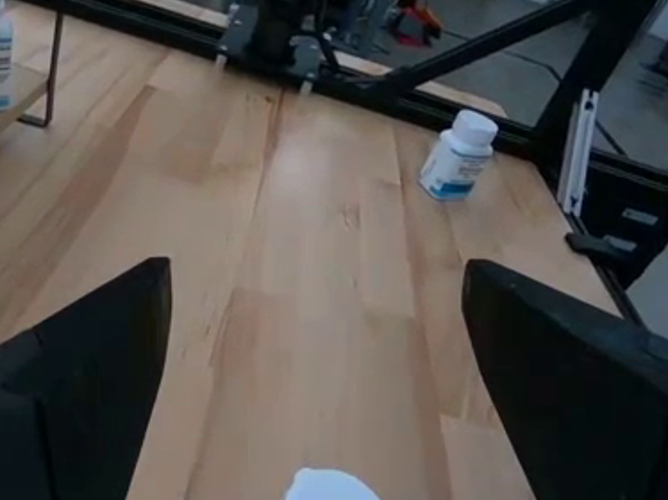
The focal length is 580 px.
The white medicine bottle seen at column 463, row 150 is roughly 0.05 m across.
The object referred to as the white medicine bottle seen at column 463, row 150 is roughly 0.09 m long.
